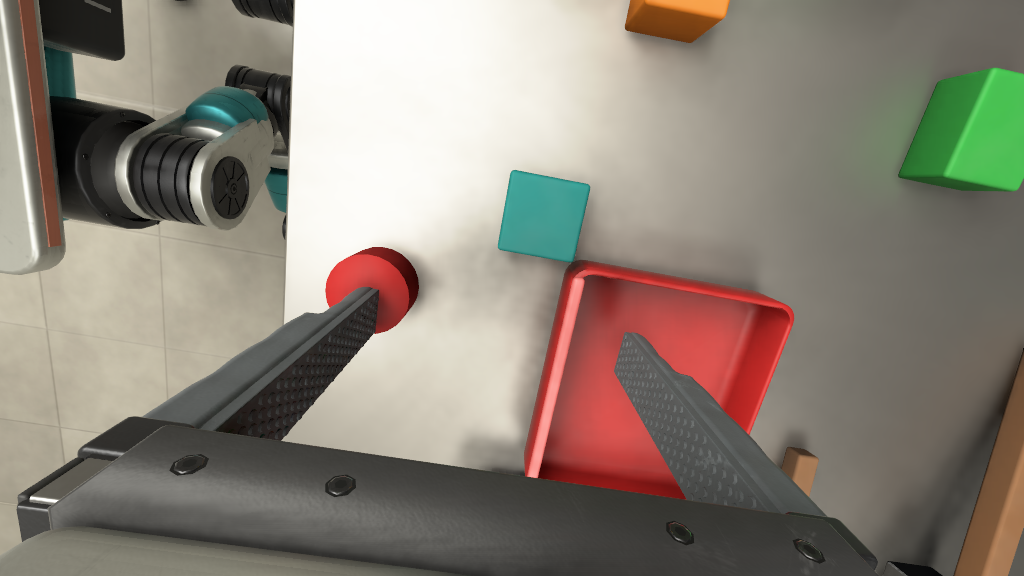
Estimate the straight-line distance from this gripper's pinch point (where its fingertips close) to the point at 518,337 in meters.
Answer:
0.035

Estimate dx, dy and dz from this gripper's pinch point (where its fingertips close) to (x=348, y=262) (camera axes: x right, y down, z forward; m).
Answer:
(-0.078, -0.036, -0.007)

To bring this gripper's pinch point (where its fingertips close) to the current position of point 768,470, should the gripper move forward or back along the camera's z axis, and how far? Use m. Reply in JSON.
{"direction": "back", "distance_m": 0.098}

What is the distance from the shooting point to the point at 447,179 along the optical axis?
0.705 feet

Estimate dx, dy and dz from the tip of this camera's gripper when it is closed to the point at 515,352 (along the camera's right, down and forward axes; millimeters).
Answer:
(8, 17, 35)

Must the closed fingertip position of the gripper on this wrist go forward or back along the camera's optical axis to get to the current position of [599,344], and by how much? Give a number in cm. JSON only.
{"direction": "forward", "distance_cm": 2.9}

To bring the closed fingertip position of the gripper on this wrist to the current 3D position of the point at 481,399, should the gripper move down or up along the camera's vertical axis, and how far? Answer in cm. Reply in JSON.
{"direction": "down", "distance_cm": 4.8}

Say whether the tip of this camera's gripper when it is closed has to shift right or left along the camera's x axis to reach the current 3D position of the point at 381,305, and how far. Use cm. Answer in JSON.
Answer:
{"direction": "left", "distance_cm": 6.1}

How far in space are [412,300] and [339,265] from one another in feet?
0.137

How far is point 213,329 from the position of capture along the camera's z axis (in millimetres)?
1030

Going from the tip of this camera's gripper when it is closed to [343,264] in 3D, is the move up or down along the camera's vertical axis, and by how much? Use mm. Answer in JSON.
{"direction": "up", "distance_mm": 35}

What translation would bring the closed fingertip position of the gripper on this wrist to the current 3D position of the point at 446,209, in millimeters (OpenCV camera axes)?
(-31, -67, 12)

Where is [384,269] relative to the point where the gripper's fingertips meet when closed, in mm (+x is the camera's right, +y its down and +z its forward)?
(-59, -33, -7)

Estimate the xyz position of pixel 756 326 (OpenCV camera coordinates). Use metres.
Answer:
(0.143, 0.023, 0.229)

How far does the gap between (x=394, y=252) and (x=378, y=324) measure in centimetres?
4.2

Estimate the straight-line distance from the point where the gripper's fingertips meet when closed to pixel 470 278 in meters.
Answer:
0.041

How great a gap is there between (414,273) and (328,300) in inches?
1.85

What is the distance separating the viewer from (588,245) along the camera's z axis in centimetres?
22.5

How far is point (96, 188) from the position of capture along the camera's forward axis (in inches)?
14.81

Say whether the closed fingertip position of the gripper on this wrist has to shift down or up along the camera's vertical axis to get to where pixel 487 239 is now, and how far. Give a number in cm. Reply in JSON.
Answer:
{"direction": "up", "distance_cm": 5.1}
